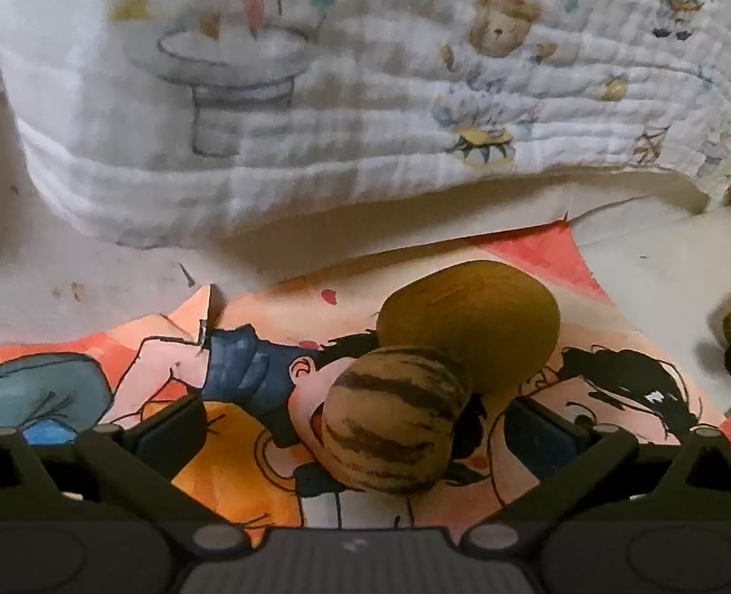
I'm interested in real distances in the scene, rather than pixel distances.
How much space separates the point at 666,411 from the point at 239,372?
0.198 metres

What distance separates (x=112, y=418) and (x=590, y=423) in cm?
19.9

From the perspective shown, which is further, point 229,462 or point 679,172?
point 679,172

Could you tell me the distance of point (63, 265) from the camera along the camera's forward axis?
162 millimetres

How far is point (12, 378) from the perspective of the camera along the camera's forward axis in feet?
0.526

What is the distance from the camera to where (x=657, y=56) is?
0.174 meters

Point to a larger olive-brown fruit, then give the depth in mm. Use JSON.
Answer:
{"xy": [468, 332], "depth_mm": 166}

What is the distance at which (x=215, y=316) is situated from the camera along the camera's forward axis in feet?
0.664

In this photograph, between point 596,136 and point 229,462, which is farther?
point 596,136

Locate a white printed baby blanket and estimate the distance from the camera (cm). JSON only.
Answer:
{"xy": [351, 37], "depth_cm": 10.2}

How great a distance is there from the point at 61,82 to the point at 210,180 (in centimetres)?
3.9

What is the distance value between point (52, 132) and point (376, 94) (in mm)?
82

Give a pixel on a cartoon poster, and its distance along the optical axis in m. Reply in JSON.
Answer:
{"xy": [85, 392], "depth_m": 0.166}

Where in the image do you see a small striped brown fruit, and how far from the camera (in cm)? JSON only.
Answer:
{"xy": [394, 418], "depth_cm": 13.2}

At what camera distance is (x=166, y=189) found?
0.090 meters

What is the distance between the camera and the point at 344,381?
146 mm

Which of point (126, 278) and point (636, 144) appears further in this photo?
point (636, 144)

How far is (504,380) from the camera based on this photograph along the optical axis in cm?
17.7

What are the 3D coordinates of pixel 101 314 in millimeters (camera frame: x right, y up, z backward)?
(-116, -8, -183)

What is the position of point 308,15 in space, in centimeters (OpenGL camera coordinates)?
(-1.2, 6.2, -9.0)

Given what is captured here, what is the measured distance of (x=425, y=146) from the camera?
14.3 centimetres
